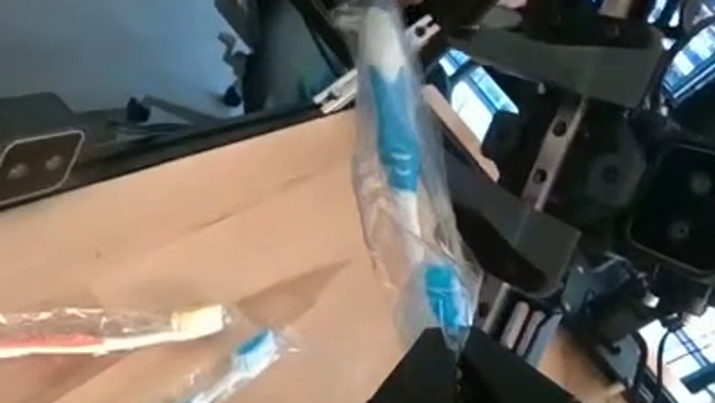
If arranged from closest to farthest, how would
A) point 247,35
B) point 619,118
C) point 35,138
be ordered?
point 619,118
point 35,138
point 247,35

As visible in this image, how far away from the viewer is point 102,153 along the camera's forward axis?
361 mm

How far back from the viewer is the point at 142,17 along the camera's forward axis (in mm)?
1912

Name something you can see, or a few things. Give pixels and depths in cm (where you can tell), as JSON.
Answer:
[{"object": "clear wrapper", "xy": [396, 138]}, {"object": "wrapped orange toothbrush", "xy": [13, 342], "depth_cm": 25.6}]

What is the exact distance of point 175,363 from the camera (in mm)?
300

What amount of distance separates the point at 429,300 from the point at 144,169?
0.307 metres

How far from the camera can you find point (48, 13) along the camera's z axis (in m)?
1.646

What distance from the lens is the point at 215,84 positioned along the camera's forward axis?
192.2 cm

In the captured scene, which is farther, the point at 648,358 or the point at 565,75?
the point at 648,358

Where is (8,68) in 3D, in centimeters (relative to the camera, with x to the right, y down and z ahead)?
(-80.2, -30.4, 144.2)

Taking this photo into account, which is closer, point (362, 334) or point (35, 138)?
point (35, 138)

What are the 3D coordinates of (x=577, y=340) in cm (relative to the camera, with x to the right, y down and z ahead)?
(24.1, 15.1, 61.5)

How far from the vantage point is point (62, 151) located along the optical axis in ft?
0.963

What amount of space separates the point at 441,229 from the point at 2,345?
0.721 ft

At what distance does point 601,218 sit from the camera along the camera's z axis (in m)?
0.232

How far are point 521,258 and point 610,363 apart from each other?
459 millimetres

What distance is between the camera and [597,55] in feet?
0.652

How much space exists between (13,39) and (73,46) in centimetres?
14.8
